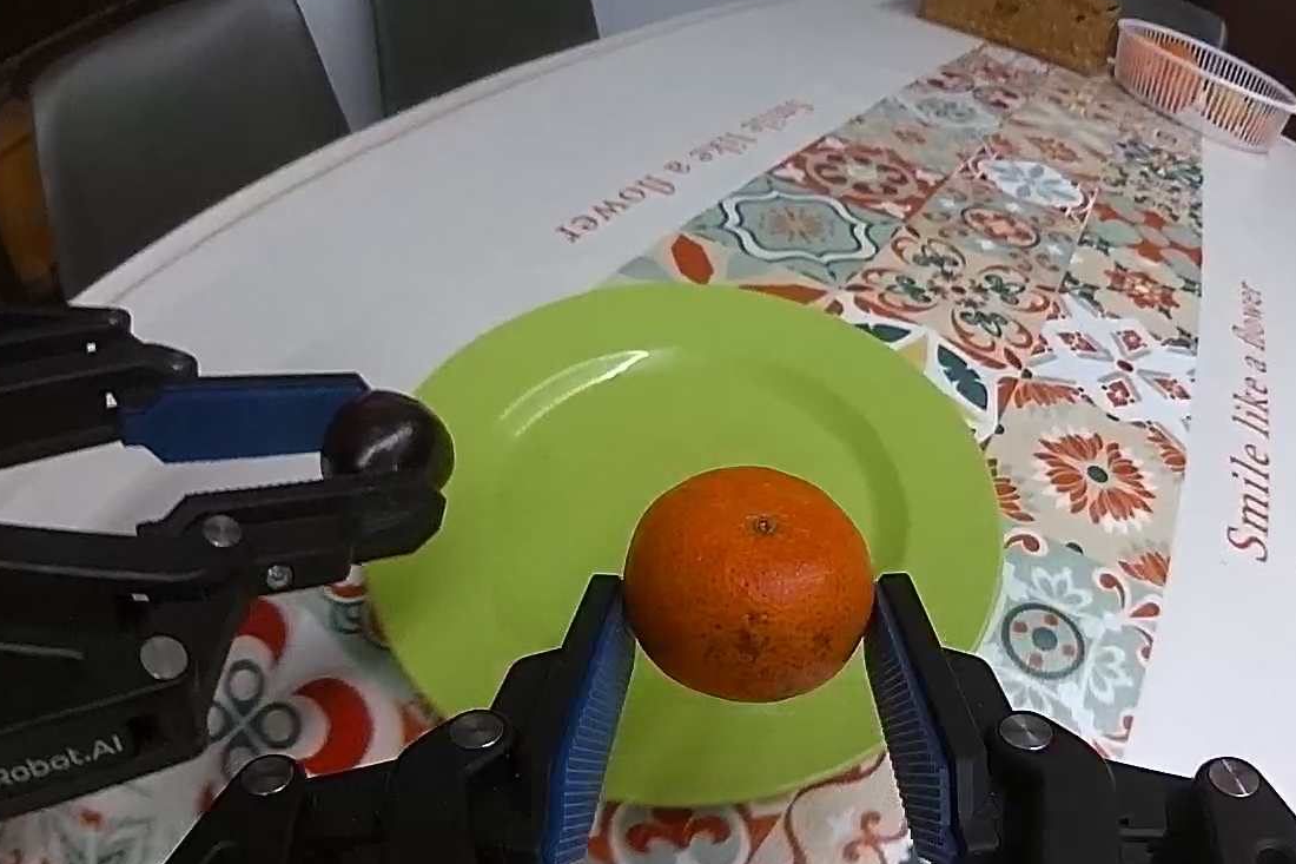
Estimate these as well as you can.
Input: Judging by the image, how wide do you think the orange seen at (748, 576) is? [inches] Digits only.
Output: 1.6
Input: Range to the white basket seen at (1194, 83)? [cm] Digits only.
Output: 65.6
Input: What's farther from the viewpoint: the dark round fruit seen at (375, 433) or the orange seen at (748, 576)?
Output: dark round fruit
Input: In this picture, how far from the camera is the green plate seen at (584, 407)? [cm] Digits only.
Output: 27.9
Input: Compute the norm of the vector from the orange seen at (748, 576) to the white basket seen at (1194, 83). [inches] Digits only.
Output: 33.0
